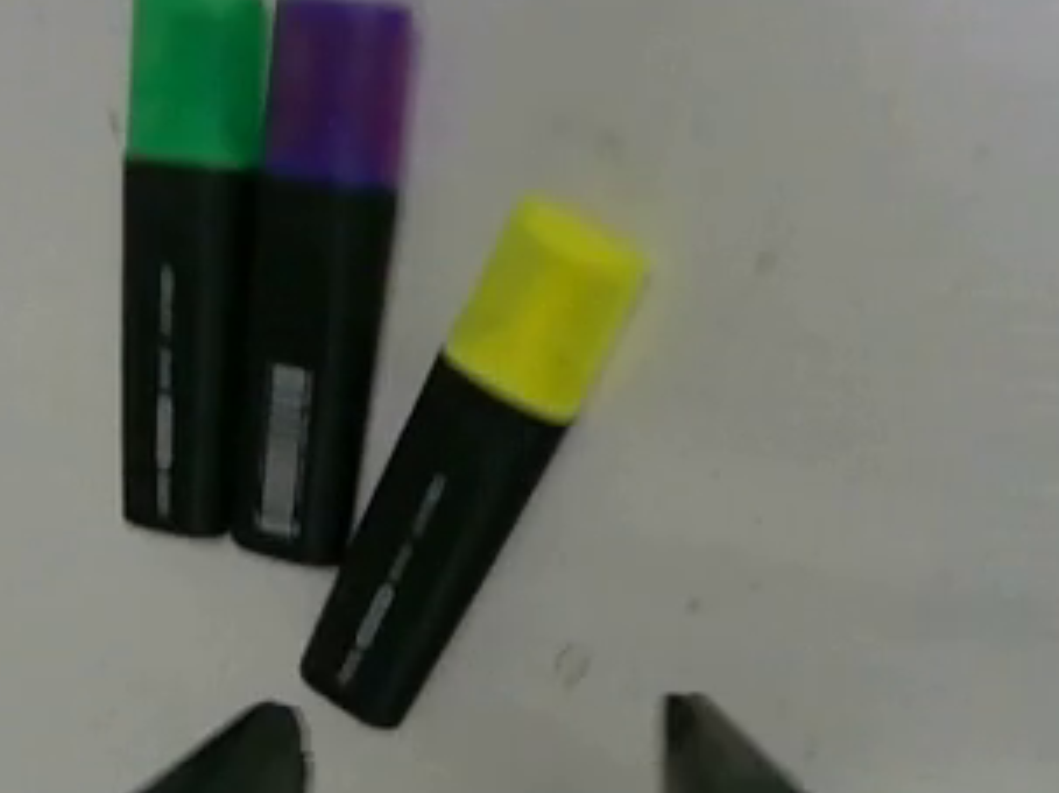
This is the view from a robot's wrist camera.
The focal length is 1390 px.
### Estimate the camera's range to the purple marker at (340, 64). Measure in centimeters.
23.9 cm

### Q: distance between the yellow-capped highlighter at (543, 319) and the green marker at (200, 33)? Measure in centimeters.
8.3 cm

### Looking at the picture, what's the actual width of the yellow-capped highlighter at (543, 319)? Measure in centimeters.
2.6 cm

